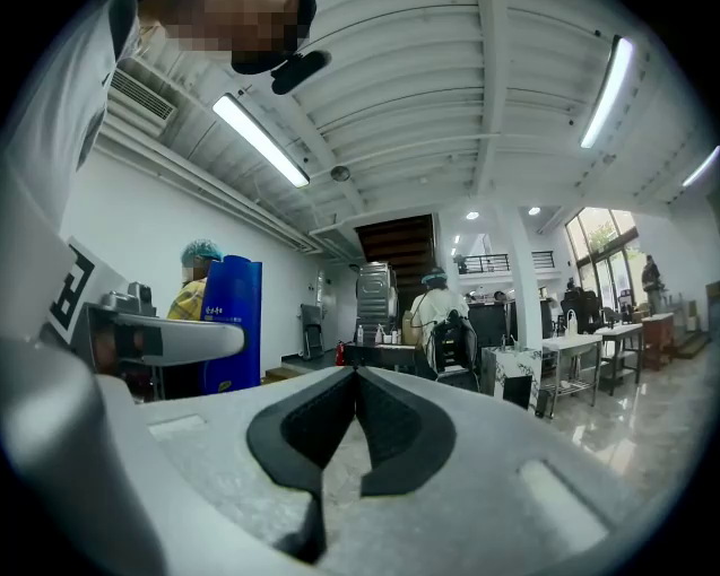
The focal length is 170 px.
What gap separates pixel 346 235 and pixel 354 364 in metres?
2.186

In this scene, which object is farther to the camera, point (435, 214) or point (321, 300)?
point (321, 300)

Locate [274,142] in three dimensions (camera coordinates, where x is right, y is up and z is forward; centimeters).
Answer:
(-74.1, 125.7, 109.1)

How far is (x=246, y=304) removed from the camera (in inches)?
5.32

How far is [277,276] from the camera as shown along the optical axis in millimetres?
2921

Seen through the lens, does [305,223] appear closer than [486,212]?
No

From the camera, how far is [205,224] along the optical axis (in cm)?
173.2

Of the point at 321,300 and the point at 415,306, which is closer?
the point at 415,306

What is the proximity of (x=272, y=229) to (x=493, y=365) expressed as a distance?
3.570 m

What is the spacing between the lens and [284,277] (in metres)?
3.068

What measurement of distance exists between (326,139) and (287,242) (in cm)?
208.8

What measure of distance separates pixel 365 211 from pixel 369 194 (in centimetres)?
26.2

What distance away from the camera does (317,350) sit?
3.335 meters

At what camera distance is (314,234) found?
2.895 m

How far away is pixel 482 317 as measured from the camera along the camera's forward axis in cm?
180.9

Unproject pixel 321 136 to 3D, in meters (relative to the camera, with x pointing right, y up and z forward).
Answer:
(-0.385, 1.545, 1.345)

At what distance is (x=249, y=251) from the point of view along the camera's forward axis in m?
2.411
